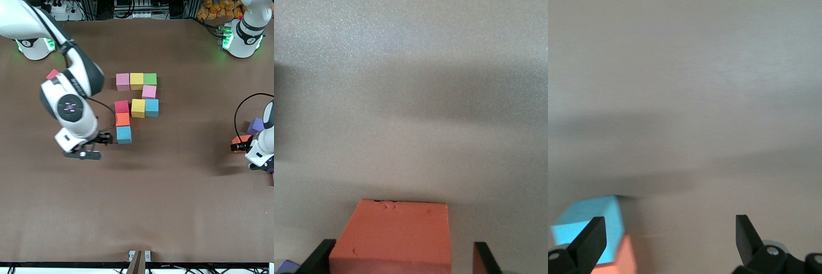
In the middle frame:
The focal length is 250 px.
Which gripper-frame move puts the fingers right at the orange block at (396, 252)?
0.2 cm to the left / 1.7 cm up / 3.1 cm back
